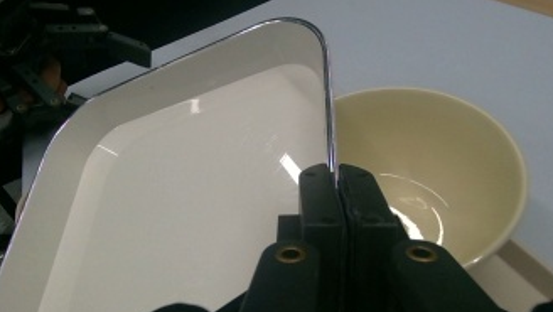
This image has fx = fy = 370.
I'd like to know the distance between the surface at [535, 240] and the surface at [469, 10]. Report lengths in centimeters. about 28 cm
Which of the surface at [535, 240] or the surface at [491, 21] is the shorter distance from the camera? the surface at [535, 240]
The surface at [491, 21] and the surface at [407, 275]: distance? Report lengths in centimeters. about 38 cm
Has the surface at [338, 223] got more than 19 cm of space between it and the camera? nope
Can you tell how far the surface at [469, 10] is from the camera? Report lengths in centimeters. about 38 cm
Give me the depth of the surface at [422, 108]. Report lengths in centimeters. about 20 cm
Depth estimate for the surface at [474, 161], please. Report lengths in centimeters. about 19 cm
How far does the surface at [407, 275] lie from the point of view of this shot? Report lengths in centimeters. about 6 cm
